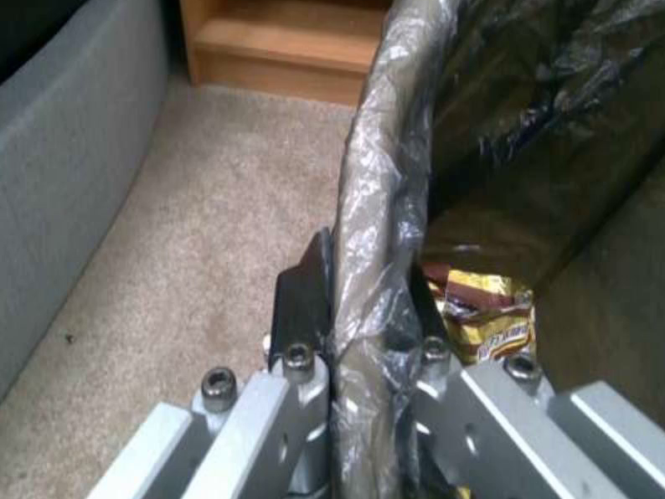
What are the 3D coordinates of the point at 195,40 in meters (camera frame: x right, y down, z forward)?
(-0.251, -0.288, 0.736)

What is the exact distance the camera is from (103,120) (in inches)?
19.97

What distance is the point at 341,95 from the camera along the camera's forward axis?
29.88 inches

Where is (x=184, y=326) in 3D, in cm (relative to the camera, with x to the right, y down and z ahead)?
(-17.5, 6.8, 47.8)

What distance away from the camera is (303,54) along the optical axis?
728mm

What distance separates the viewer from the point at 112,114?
0.525 m

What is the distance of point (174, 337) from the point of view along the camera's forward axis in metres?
0.468

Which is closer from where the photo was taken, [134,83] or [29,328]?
[29,328]

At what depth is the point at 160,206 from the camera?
587 mm

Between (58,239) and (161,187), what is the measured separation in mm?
180

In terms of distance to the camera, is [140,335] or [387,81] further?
[140,335]

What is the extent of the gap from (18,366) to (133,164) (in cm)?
26.4

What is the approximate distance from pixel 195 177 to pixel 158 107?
13.0cm

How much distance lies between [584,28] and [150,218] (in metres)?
0.540

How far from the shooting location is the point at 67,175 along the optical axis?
450 mm

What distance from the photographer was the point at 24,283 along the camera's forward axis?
40.6cm

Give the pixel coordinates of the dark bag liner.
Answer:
(374,216)

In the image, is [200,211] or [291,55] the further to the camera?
[291,55]
